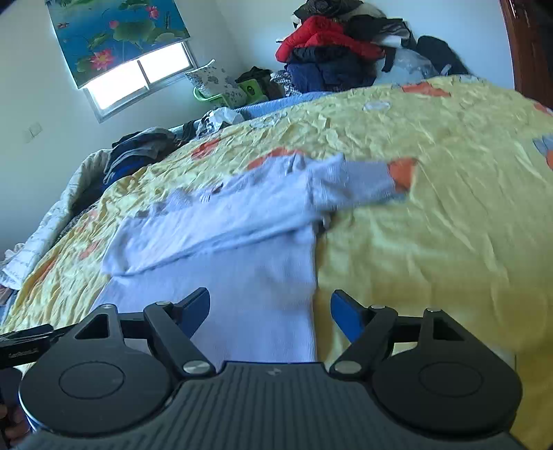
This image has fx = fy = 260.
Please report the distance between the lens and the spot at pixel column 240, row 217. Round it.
Measured from the camera, the spot at pixel column 240, row 217 is 31 centimetres away.

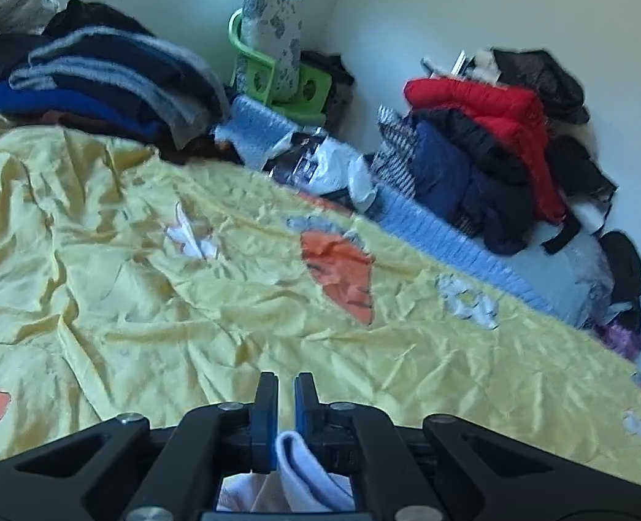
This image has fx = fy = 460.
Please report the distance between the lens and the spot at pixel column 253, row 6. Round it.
Measured from the camera, the spot at pixel column 253, row 6 is 174 centimetres away.

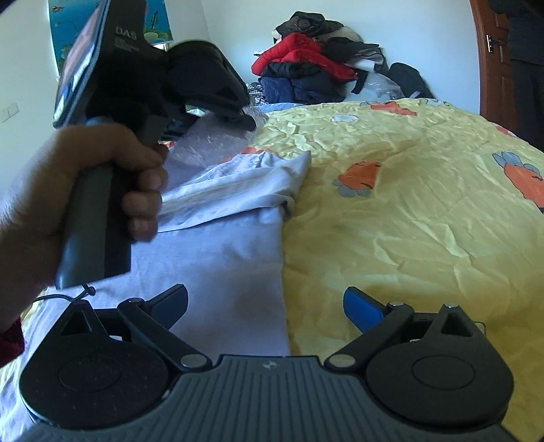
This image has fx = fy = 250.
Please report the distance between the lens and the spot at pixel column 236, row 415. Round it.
Measured from the camera, the spot at pixel column 236, row 415 is 4 centimetres away.

